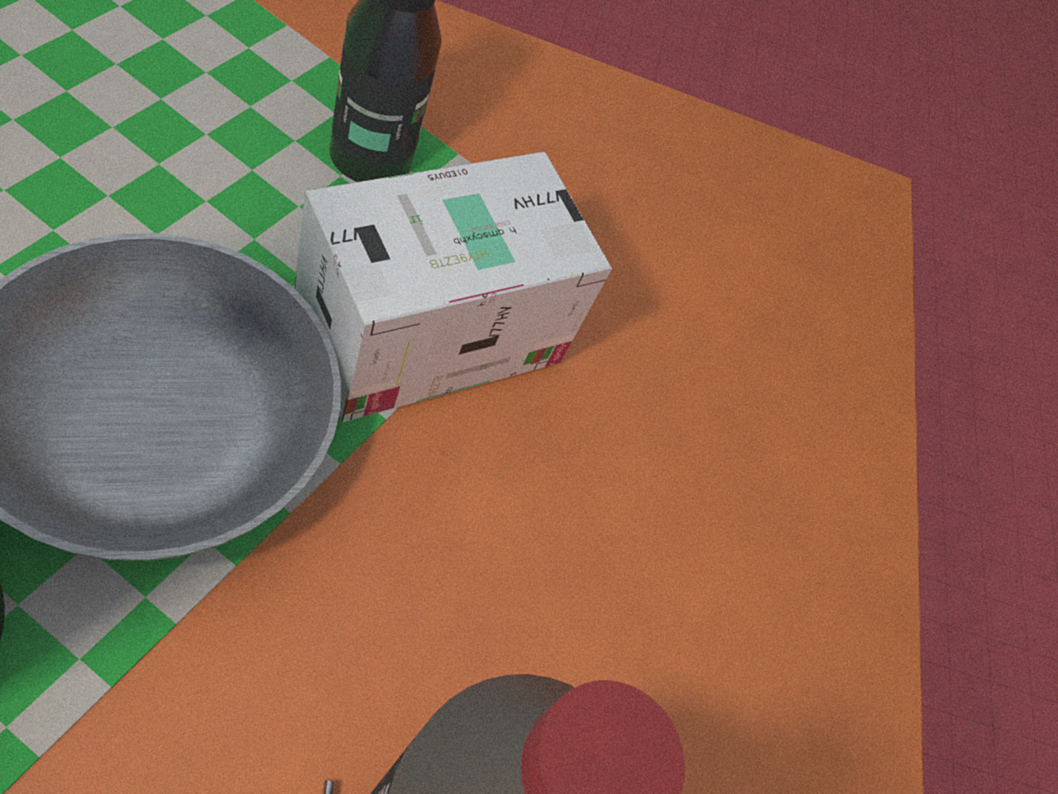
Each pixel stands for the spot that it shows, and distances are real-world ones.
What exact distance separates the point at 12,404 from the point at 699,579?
0.296m

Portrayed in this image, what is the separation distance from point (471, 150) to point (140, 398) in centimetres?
22.9

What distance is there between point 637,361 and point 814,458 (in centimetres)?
10.1

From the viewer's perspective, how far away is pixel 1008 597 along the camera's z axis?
51.59 inches

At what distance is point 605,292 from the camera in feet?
1.688

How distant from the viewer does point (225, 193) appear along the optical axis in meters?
0.479

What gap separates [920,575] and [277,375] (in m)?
1.095

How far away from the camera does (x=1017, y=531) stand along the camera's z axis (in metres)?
1.372

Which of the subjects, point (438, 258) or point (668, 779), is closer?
point (668, 779)

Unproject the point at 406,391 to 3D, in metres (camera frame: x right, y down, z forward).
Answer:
(-0.054, -0.003, 0.433)

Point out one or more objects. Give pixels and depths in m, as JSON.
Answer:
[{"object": "box", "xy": [446, 278], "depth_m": 0.390}]

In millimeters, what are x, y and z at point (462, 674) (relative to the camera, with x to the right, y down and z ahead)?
(-27, 111, 393)

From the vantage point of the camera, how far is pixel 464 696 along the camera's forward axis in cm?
24.5

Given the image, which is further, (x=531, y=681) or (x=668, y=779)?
(x=531, y=681)

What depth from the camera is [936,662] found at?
4.036 ft

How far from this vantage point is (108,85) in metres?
0.493

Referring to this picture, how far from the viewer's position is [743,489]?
0.475 metres

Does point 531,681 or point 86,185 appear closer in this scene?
point 531,681
